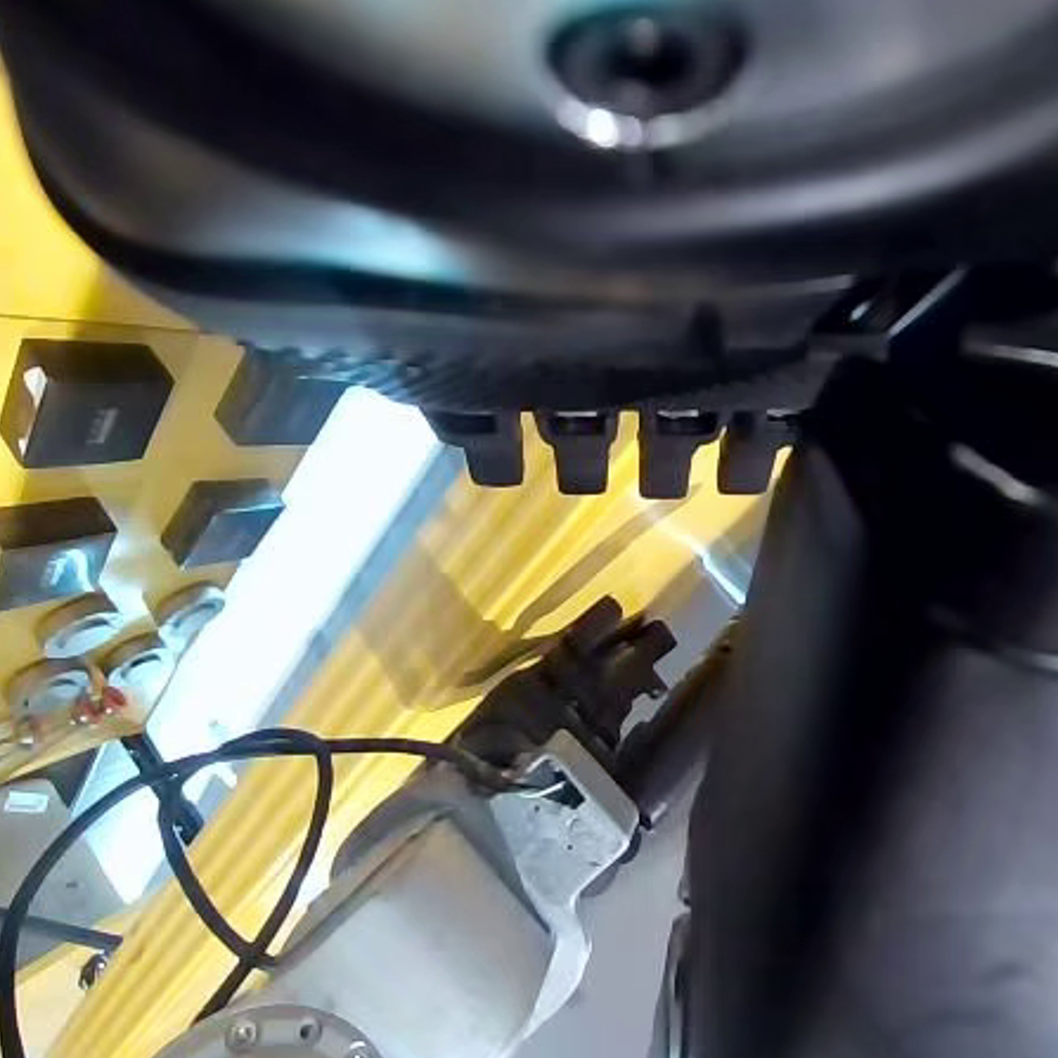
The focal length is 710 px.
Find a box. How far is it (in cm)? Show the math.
Location: (86, 403)
Opposite edges: (83, 465), (89, 344)
Apparent size = √((89 − 83)² + (465 − 344)²) = 121 px
True size ≈ 11.7 cm
Depth = focal length × true size / apparent size = 710 × 11.7 / 121 = 68.7 cm
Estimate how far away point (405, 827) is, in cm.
24.1
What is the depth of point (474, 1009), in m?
0.215
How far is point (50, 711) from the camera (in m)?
1.049
